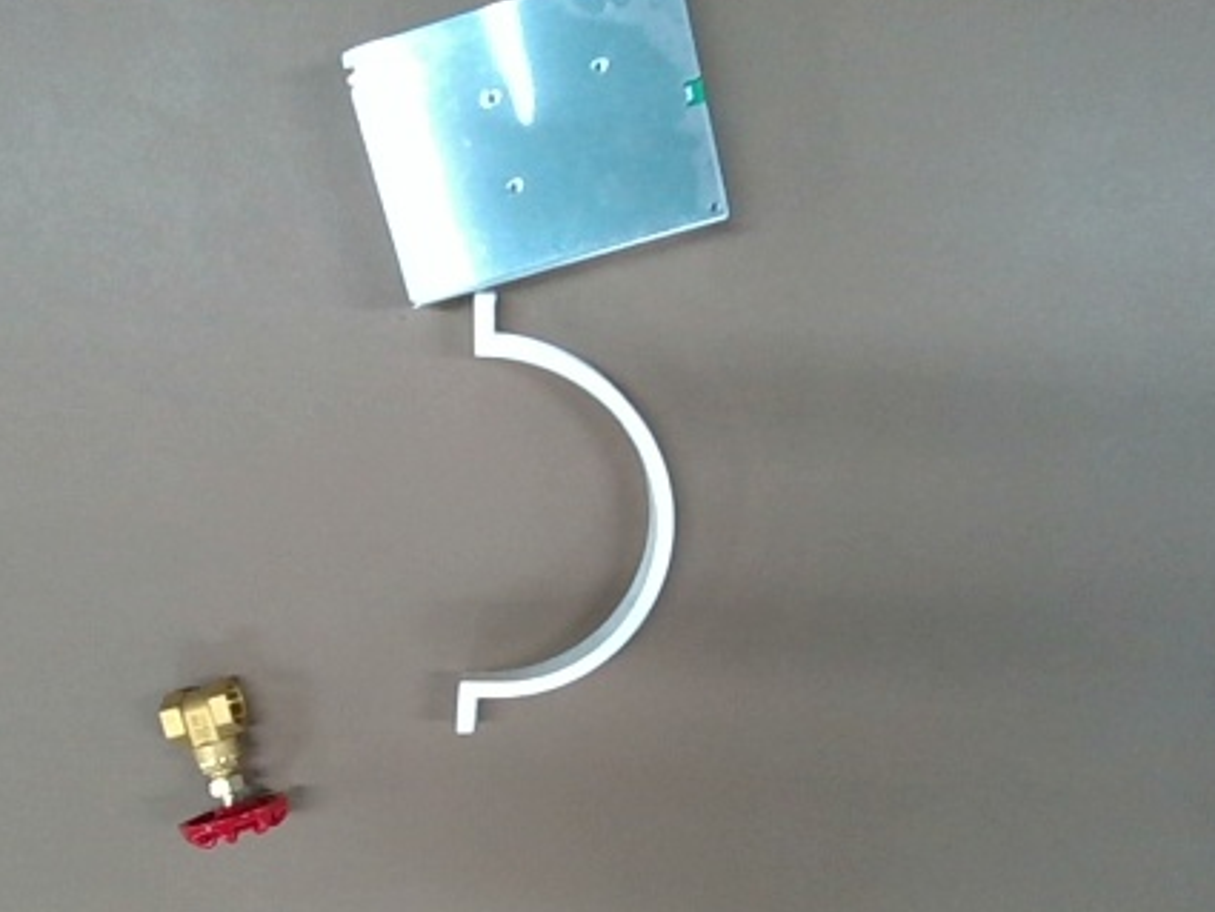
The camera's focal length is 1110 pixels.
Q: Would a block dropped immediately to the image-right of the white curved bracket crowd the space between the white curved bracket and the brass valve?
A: No
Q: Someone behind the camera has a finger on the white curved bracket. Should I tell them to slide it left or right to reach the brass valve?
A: Left
